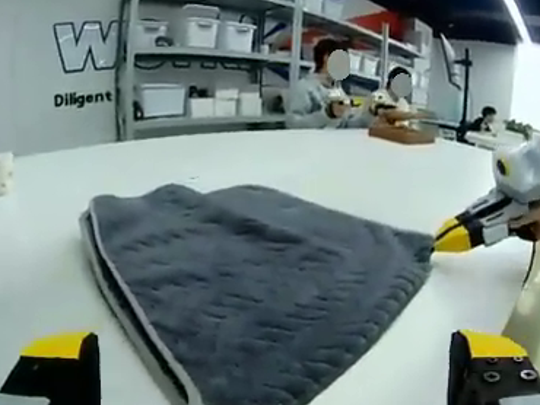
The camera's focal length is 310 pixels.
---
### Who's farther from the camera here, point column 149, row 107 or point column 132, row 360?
Point column 149, row 107.

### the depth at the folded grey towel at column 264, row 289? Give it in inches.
10.6in.

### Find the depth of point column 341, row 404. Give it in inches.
6.7in.

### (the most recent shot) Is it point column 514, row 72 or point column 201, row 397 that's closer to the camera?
Point column 201, row 397.

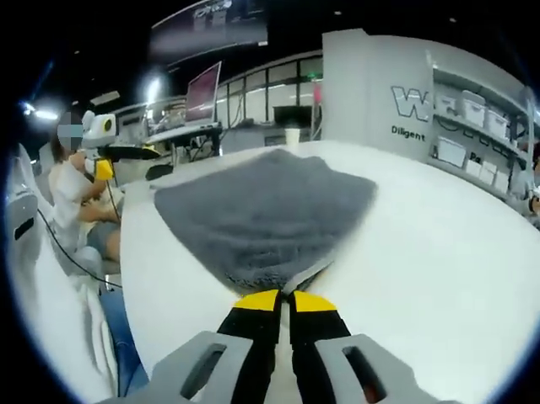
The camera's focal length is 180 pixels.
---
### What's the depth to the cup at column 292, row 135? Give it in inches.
30.8in.

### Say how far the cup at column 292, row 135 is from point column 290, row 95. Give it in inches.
135.0in.

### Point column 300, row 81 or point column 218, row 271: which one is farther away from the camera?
Point column 300, row 81.

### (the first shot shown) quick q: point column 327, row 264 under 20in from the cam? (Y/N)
Y.

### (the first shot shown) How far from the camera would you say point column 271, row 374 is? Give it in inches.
7.0in.

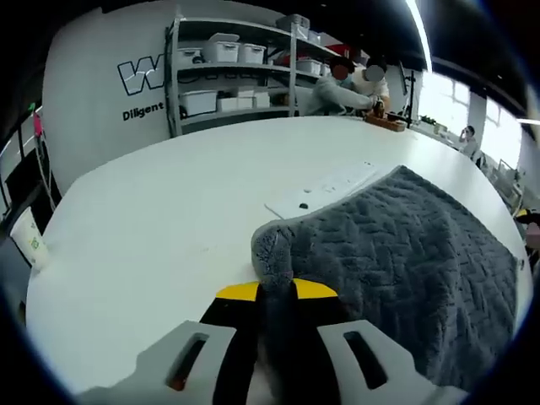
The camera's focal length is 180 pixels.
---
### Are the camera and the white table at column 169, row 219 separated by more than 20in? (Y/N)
N.

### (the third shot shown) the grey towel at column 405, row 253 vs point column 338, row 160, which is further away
Point column 338, row 160.

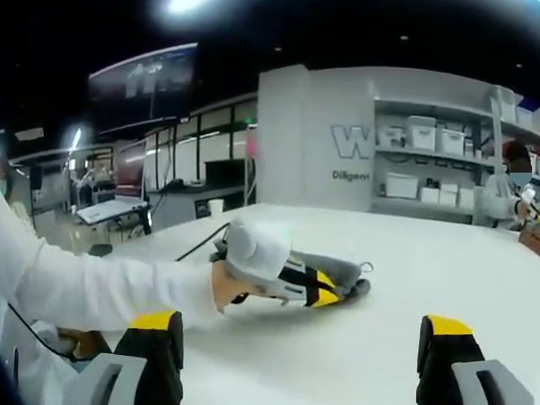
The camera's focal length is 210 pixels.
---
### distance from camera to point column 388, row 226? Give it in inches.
32.1in.

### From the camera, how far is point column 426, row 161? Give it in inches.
83.7in.

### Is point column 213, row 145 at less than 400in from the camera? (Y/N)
Y.

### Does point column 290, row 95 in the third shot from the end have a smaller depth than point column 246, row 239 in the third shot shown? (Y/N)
N.

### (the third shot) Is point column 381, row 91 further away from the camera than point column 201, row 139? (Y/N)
Y.

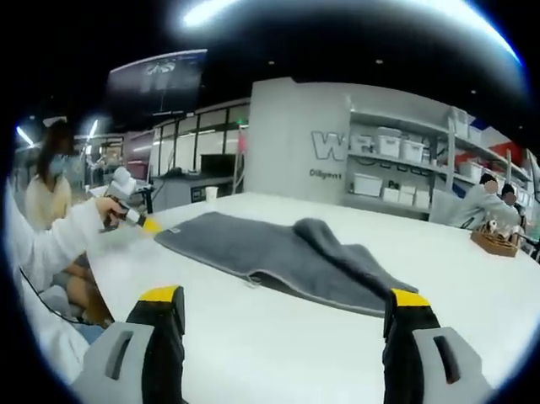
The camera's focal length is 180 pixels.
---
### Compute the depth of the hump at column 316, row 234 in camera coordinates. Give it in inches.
19.0in.

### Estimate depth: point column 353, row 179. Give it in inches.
96.0in.

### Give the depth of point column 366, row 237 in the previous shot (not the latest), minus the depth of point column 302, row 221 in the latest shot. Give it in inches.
6.0in.

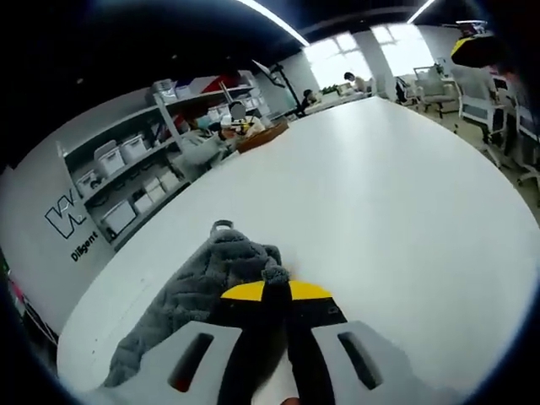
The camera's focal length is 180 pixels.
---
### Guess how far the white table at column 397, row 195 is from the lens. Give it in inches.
6.9in.

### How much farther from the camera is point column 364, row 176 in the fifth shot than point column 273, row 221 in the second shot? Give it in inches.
77.6in.

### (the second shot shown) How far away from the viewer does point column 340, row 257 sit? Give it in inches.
7.3in.

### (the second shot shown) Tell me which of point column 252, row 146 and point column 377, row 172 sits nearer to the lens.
Point column 377, row 172.

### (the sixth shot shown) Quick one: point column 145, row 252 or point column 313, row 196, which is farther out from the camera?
Point column 145, row 252.

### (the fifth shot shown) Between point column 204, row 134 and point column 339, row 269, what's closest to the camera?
Point column 339, row 269.

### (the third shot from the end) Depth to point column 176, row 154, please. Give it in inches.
191.8in.

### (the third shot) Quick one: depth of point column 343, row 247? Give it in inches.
5.1in.

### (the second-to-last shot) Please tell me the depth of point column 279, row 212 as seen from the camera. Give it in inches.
34.1in.

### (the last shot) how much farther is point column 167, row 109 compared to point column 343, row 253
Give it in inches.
74.0in.

